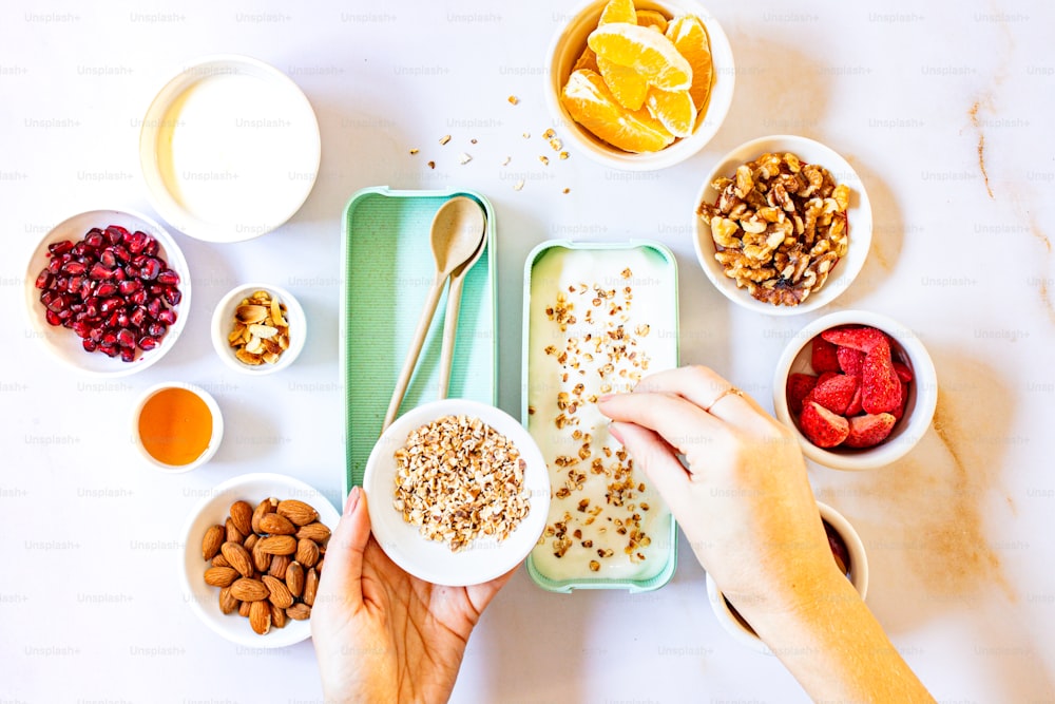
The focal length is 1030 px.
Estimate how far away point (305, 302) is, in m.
0.576
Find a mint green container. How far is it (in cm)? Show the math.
Position in the image: (545, 433)
Opposite edges: (596, 588), (602, 243)
Size in the image = sqrt((602 - 596)^2 + (588 - 243)^2) = 345 px
Physical size: about 18.6 cm
Distance from the camera = focal length * physical size / size in the image = 1030 * 18.6 / 345 = 55.5 cm
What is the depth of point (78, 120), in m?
0.582
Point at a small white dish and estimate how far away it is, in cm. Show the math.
Position in the image: (228, 148)
Opposite edges: (198, 239), (260, 61)
Size in the image = sqrt((260 - 198)^2 + (239 - 61)^2) = 188 px
Physical size: about 10.1 cm
Distance from the camera = focal length * physical size / size in the image = 1030 * 10.1 / 188 = 55.3 cm
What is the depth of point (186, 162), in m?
0.560
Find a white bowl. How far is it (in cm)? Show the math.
Position in the image: (439, 553)
Opposite edges: (384, 433), (515, 566)
Size in the image = sqrt((515 - 384)^2 + (566 - 433)^2) = 187 px
Physical size: about 9.4 cm
Distance from the camera = focal length * physical size / size in the image = 1030 * 9.4 / 187 = 51.8 cm
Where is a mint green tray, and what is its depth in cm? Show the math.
Position in the image: (398, 311)
Opposite edges: (360, 484), (413, 191)
Size in the image = sqrt((413 - 360)^2 + (484 - 191)^2) = 298 px
Physical size: about 16.3 cm
Distance from the camera = focal length * physical size / size in the image = 1030 * 16.3 / 298 = 56.3 cm
